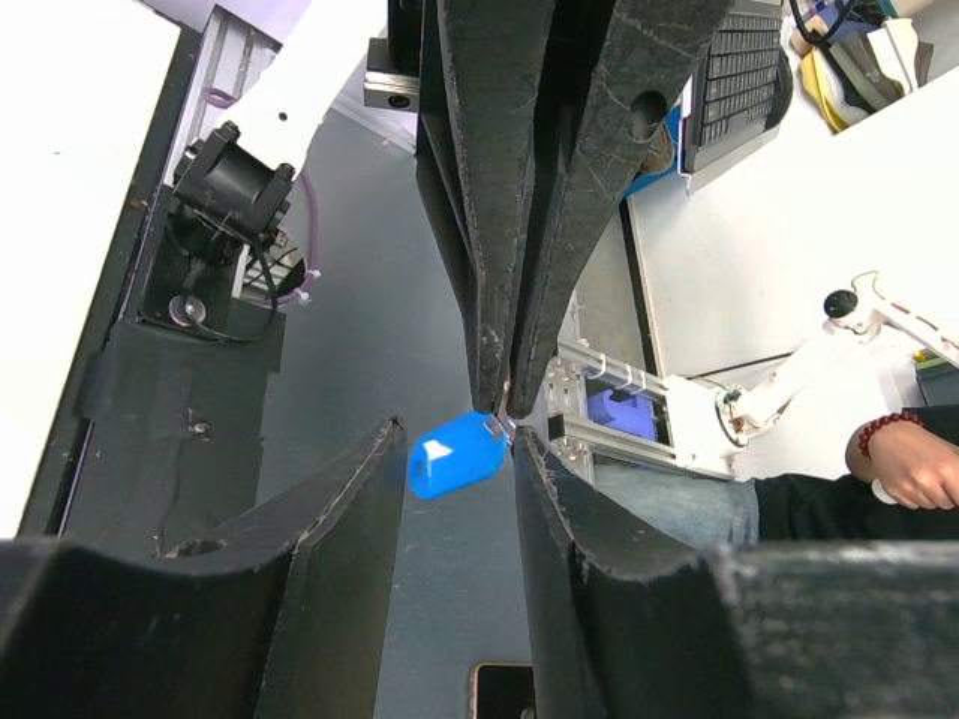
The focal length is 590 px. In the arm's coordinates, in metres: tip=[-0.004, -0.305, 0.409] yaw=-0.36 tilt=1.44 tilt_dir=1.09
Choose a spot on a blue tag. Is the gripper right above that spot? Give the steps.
Blue tag: pixel (457, 456)
Where the gripper would land: (111, 593)
Error right in the image ≈ 0.018 m
Error up in the image ≈ 0.005 m
Image right, in the arm's axes = (cos(yaw), sin(yaw)) = (cos(-0.36), sin(-0.36)) = (0.936, -0.352)
Image up, in the arm's axes = (-sin(yaw), cos(yaw)) = (0.352, 0.936)
Move = error right × image right + error up × image up = 0.018 × (0.936, -0.352) + 0.005 × (0.352, 0.936) = (0.019, -0.002) m
Target = tip + move = (-0.004, -0.305) + (0.019, -0.002) = (0.015, -0.307) m
Length of the move = √(0.019² + (-0.002)²) = 0.019 m
Lined up (within 0.02 m)? 0.019 < 0.02, so yes
